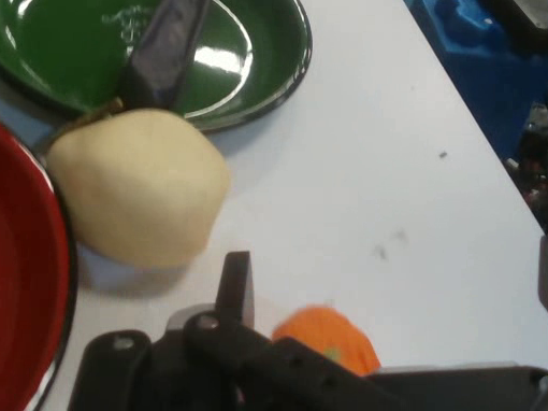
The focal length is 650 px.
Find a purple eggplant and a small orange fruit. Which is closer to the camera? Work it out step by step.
Purple eggplant: at (173, 18), depth ≈ 41.1 cm
Small orange fruit: at (326, 338), depth ≈ 28.4 cm
Depths: 28.4 < 41.1
Closer: small orange fruit
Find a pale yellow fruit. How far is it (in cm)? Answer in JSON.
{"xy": [137, 185], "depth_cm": 29.3}
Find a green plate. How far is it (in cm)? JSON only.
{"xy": [37, 3], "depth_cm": 43.5}
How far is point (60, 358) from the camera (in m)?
0.262
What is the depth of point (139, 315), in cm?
31.8
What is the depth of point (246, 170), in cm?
39.8
